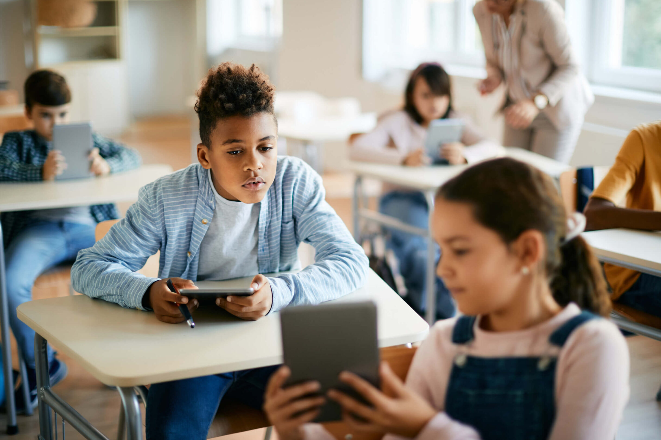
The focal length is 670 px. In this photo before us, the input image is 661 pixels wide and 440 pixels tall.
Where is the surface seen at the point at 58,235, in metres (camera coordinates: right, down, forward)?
(-0.94, 0.06, 2.32)

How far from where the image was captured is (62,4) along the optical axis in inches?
284

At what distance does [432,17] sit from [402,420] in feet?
16.1

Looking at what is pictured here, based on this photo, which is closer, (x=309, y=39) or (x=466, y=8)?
(x=466, y=8)

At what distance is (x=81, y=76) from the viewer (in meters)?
7.49

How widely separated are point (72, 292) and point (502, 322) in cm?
222

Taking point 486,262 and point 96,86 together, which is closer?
point 486,262

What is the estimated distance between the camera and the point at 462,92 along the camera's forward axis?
4.57 metres

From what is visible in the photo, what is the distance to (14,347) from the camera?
2.75 m

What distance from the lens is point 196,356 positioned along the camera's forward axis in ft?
3.70

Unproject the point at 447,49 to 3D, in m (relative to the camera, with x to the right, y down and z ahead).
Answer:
(0.90, -1.31, 5.12)

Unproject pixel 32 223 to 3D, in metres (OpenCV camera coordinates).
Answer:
(-1.05, 0.01, 2.35)

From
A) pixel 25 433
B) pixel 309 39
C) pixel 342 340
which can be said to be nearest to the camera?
pixel 342 340

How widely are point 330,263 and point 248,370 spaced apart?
290mm

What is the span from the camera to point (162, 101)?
8710 mm

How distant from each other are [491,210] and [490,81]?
2424mm

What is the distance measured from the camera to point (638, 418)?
84.9 inches

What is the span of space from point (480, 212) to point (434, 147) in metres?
2.05

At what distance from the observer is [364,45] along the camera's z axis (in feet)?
18.5

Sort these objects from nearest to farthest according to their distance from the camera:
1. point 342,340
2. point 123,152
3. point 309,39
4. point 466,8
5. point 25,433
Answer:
point 342,340
point 25,433
point 123,152
point 466,8
point 309,39

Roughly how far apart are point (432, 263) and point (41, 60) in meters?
6.28

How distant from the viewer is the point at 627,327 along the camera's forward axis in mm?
1616

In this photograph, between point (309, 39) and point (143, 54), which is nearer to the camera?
point (309, 39)
